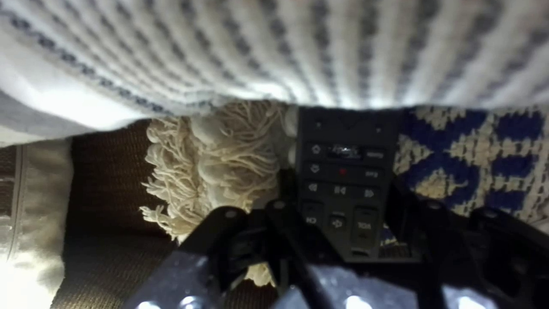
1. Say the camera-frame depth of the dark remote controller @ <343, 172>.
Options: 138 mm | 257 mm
138 mm
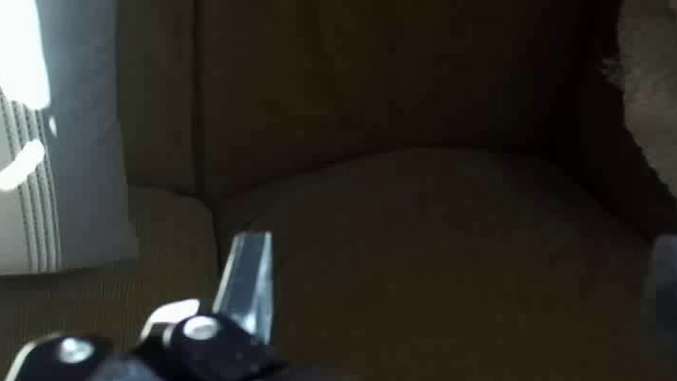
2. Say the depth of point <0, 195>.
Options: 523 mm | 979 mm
523 mm
